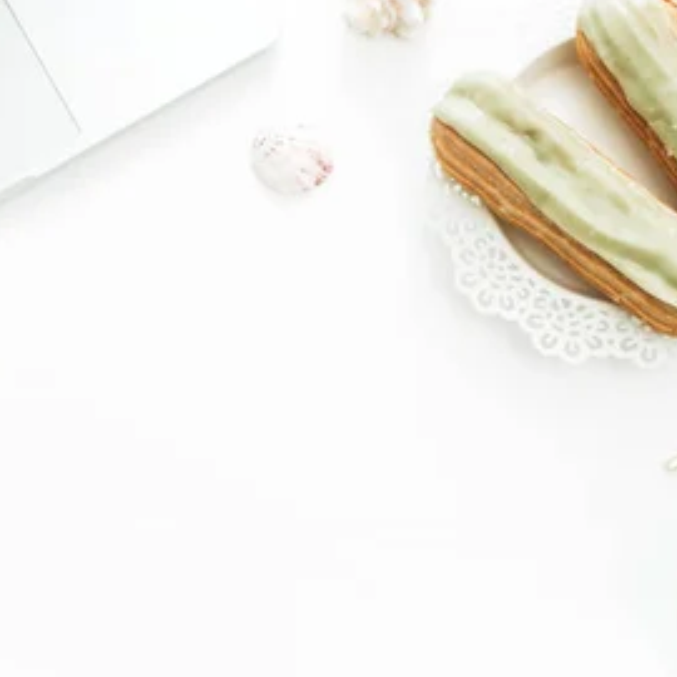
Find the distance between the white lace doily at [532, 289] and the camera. It's roughly 91.5 centimeters from the lens.
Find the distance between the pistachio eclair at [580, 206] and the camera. It's roughly 88.4 centimeters from the lens.
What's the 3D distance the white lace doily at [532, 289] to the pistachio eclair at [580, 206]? About 4.9 centimeters, straight-line.
